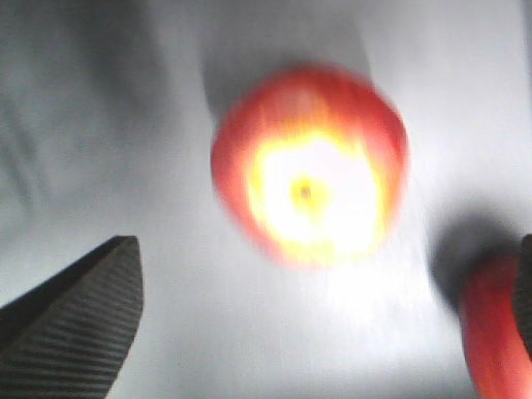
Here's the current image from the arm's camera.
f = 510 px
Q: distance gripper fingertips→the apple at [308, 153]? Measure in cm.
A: roughly 5.6 centimeters
